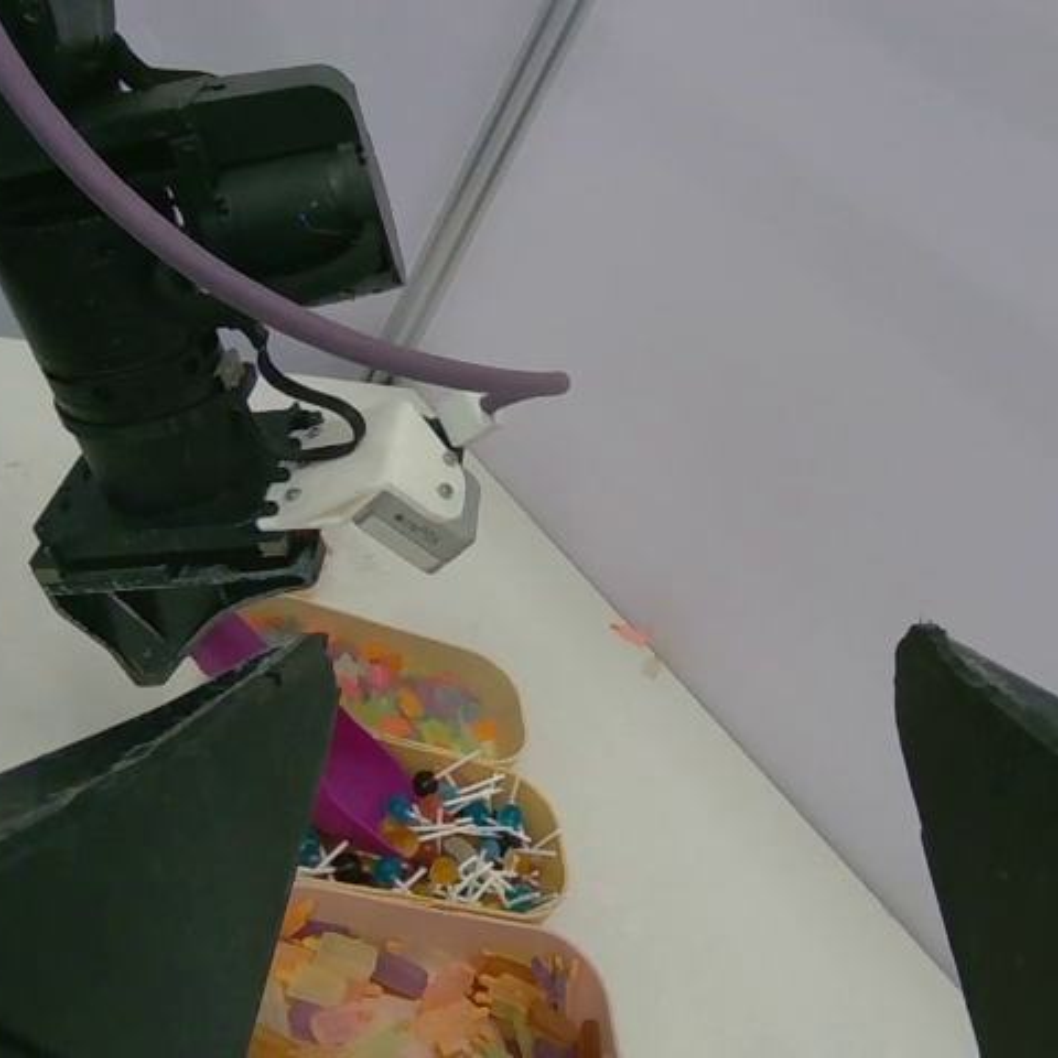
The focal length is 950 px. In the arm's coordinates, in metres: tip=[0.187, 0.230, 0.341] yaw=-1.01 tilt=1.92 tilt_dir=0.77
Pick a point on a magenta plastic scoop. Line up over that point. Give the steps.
Magenta plastic scoop: pixel (362, 776)
Spot straight below the gripper: below the picture
Gap right in the picture: about 0.011 m
Gap up in the picture: about 0.258 m
Picture right, in the arm's axes = (cos(yaw), sin(yaw)) = (cos(-1.01), sin(-1.01)) = (0.532, -0.847)
Picture up, in the arm's axes = (-sin(yaw), cos(yaw)) = (0.847, 0.532)
Move = gap right * picture right + gap up * picture up = 0.011 * (0.532, -0.847) + 0.258 * (0.847, 0.532) = (0.224, 0.128) m
Target = tip + move = (0.187, 0.230) + (0.224, 0.128) = (0.411, 0.358) m
Length of the move = sqrt(0.224^2 + 0.128^2) = 0.258 m
Lined up to begin with (within 0.02 m)? 0.258 >= 0.02, so no
